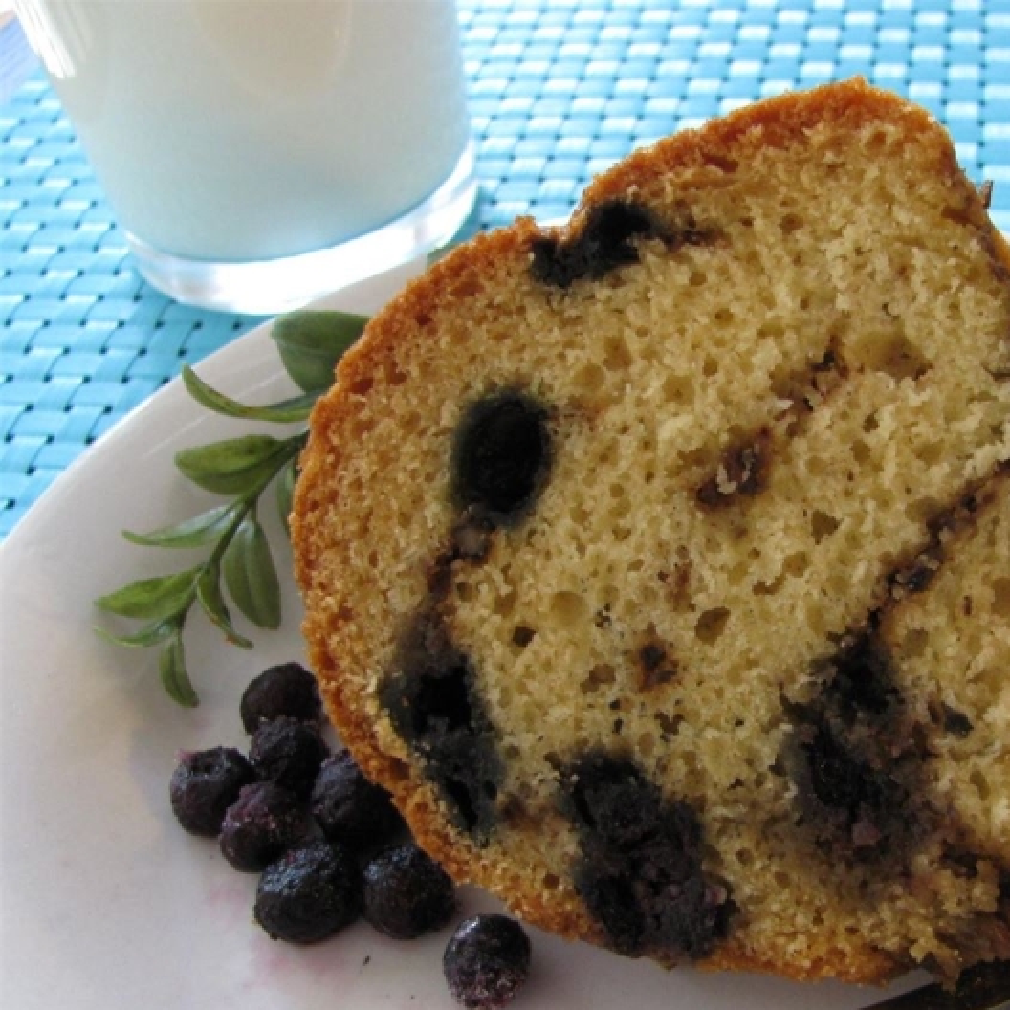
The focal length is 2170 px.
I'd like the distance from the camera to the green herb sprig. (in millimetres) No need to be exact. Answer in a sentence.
That's 258 mm.
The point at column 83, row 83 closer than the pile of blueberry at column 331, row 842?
No
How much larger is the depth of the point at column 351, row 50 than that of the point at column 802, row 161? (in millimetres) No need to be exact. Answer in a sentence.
The gap is 74 mm.
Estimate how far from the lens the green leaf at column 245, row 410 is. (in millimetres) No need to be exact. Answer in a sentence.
I'd say 258 mm.
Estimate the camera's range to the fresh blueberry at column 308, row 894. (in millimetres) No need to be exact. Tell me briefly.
229 mm or so.
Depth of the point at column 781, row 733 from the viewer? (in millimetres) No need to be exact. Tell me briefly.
Looks like 219 mm.
